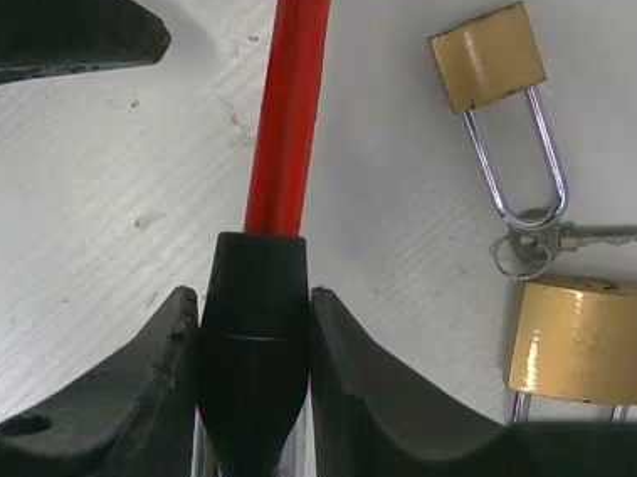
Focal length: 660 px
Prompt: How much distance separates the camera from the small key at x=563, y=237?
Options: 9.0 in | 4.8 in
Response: 9.0 in

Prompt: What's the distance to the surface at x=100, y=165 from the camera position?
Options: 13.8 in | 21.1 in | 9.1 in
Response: 9.1 in

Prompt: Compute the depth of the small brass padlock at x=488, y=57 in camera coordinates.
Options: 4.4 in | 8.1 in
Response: 8.1 in

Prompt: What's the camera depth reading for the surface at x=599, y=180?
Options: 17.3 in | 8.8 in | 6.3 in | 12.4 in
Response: 8.8 in

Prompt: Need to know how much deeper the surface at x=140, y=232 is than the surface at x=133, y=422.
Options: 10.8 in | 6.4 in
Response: 6.4 in

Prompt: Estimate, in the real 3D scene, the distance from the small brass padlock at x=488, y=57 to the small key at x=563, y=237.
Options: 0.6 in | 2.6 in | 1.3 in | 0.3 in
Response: 2.6 in

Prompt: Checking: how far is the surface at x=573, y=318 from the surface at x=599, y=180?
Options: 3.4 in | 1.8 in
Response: 1.8 in

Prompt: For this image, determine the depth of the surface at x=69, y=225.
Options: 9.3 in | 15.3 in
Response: 9.3 in

